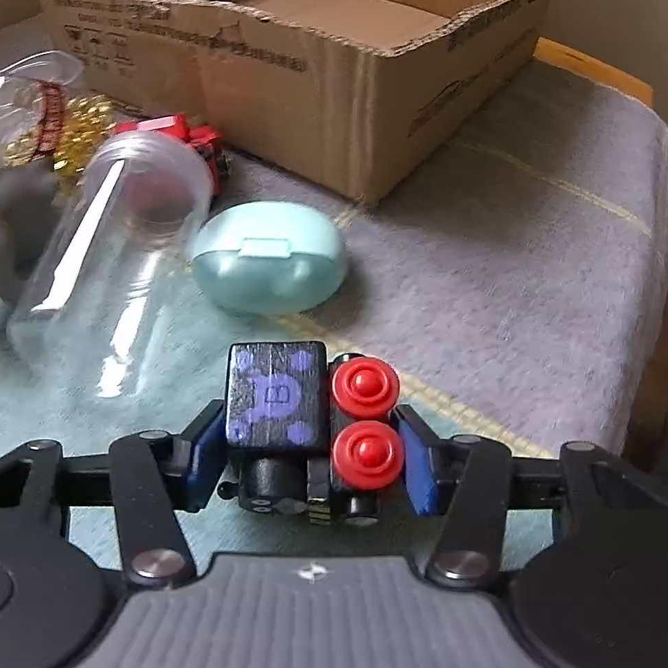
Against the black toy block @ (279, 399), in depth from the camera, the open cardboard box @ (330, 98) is farther.
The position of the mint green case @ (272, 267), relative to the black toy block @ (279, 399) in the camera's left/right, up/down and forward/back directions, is 0.6 centimeters to the left, 3.5 centimeters up and 5.5 centimeters forward.
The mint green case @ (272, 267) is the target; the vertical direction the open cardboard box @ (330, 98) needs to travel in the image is down.
